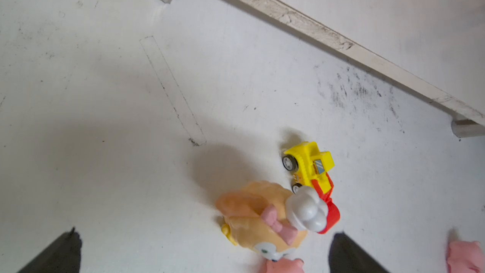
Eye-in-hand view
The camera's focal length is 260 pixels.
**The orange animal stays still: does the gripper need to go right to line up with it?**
yes

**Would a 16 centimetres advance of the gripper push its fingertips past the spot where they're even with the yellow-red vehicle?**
yes

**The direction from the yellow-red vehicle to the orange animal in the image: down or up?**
down

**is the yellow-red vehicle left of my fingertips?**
no

